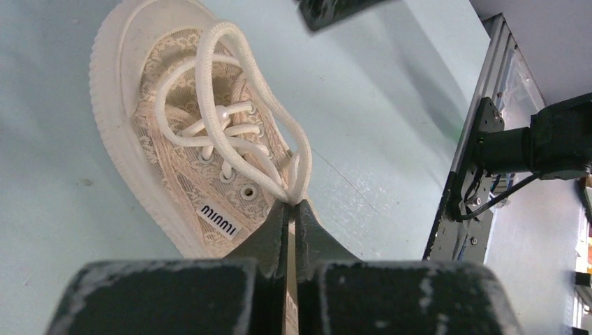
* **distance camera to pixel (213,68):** 19 cm
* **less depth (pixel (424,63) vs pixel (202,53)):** pixel (202,53)
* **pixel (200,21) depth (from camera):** 18 cm
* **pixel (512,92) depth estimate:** 56 cm
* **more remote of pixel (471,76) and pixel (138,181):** pixel (471,76)
